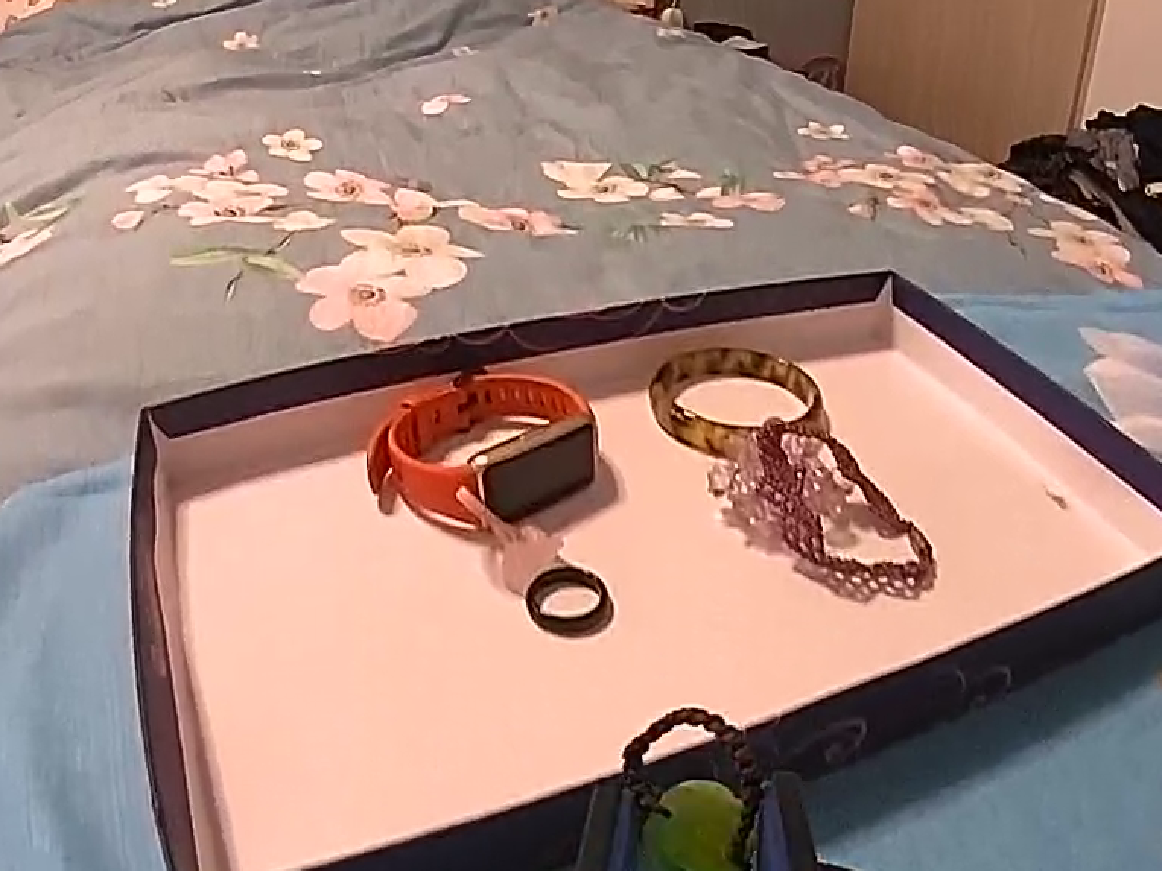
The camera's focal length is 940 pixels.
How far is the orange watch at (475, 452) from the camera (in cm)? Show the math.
Actual size ≈ 7.1 cm
Opposite edges: (368, 452), (595, 452)
Apparent size = 595 - 368 = 227 px
Depth = focal length · actual size / apparent size = 940 · 7.1 / 227 = 29.4 cm
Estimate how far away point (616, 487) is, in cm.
29.5
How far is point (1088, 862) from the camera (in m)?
0.201
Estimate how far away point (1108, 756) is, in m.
0.226
